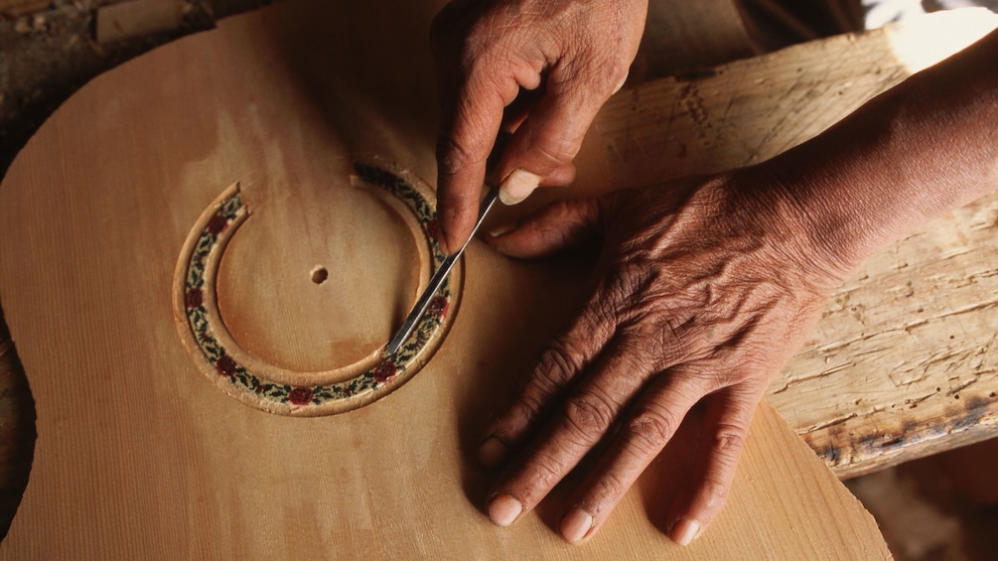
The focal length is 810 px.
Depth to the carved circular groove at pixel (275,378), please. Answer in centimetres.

36

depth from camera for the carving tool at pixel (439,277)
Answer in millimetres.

364

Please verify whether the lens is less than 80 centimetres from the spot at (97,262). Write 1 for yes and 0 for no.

1

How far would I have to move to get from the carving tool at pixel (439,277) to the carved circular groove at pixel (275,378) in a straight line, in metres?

0.09

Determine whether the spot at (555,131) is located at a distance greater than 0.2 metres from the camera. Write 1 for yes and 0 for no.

1

